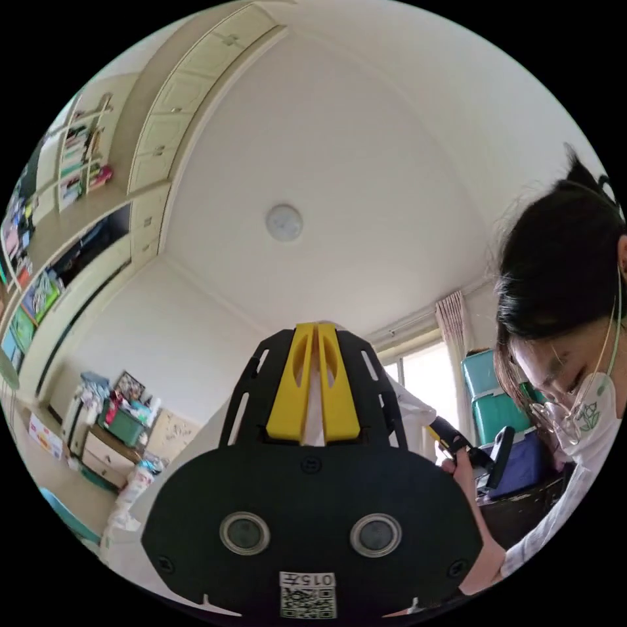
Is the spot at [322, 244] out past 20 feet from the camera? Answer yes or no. No.
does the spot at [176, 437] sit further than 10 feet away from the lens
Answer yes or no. No.
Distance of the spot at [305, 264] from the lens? Approx. 8.6 feet.
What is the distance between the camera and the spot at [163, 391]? Approx. 6.2 feet.
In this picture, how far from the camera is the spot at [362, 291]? Approx. 9.2 feet.
